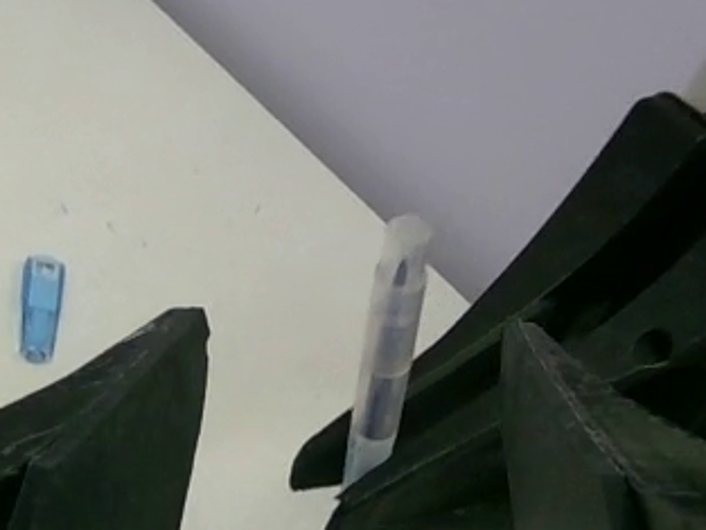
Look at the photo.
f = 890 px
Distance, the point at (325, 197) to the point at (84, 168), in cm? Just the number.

23.3

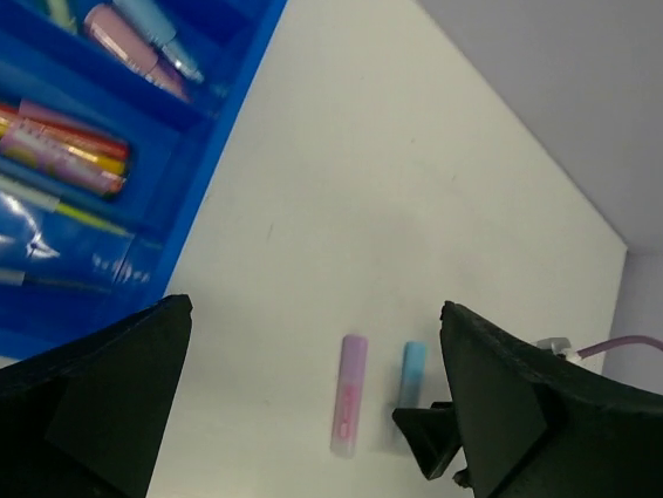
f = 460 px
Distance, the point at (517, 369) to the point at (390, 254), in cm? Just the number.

41.0

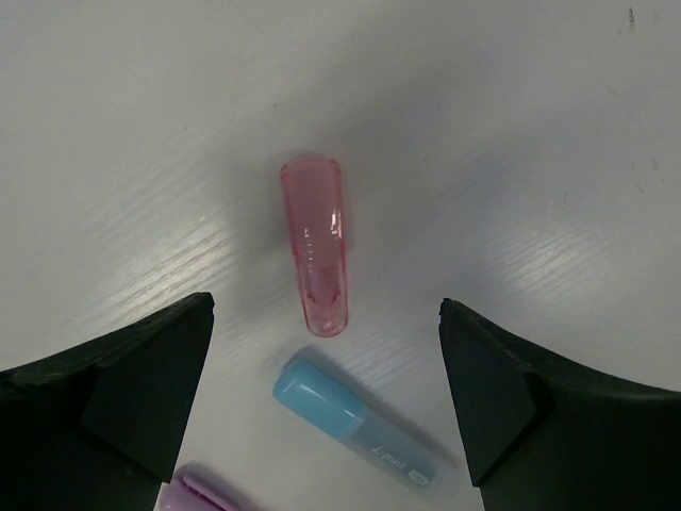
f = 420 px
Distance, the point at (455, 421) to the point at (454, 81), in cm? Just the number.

17.3

